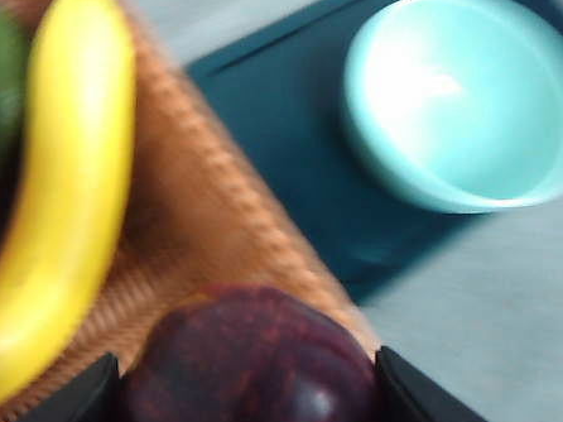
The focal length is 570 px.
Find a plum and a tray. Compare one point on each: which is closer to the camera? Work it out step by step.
Plum: at (246, 411), depth: about 9.5 cm
Tray: at (284, 96), depth: about 33.6 cm
Compare the depths: 9.5 < 33.6
Answer: plum
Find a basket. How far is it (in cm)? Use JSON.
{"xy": [203, 205], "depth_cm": 26.3}
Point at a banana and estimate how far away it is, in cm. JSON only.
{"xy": [44, 216], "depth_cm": 23.8}
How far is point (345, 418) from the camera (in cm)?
9.7
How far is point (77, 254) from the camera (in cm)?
24.0
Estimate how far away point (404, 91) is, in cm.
34.4
